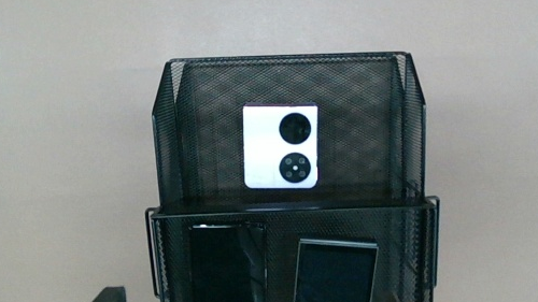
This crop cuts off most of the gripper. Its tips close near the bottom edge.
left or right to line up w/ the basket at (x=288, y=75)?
right
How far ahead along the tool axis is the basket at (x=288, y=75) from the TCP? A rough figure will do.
338 mm
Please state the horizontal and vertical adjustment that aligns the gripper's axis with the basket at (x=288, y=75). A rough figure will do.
right: 24 mm, up: 104 mm
